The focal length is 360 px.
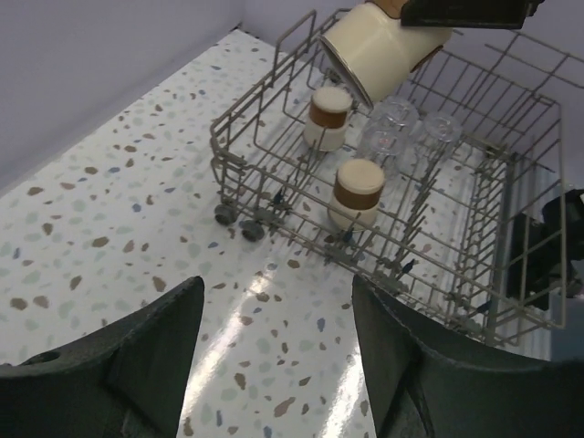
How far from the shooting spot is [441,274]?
0.582 meters

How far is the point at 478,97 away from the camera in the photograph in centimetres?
75.6

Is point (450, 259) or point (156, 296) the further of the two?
point (450, 259)

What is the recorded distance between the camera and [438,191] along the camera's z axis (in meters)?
0.685

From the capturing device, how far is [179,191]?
55.5 centimetres

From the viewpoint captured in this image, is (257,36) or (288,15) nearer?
(288,15)

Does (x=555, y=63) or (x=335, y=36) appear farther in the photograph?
(x=555, y=63)

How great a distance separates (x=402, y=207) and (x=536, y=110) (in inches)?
15.11

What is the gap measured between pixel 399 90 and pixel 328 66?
175mm

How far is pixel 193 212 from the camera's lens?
21.30 inches

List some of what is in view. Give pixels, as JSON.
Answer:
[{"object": "glasses", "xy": [395, 119]}]

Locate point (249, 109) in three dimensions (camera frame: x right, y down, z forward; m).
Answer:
(-0.095, -0.220, 0.699)

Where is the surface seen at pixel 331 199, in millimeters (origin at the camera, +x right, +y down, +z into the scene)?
(50, -33, 522)

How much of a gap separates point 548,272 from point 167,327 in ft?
2.168

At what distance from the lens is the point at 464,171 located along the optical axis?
74.5 cm

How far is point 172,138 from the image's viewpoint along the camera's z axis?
612 mm

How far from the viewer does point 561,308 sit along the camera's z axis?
0.395 metres

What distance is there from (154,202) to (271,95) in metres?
0.349
